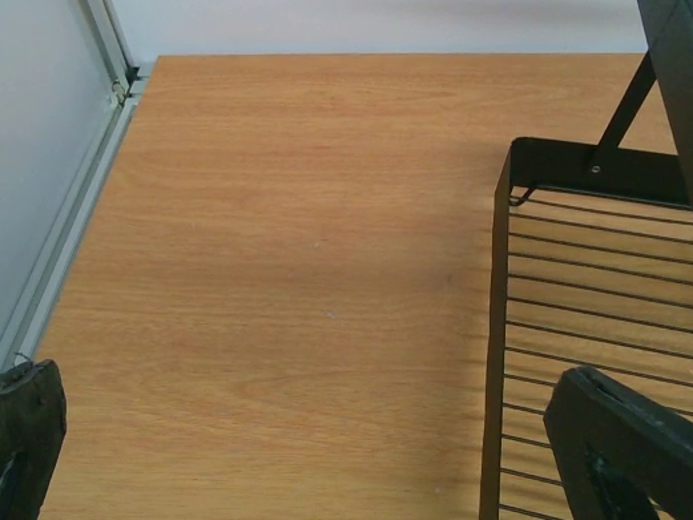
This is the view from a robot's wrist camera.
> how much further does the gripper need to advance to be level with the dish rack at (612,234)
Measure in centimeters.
27.6 centimeters.
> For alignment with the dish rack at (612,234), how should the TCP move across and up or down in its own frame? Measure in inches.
Right 9.0 inches, then down 4.5 inches.
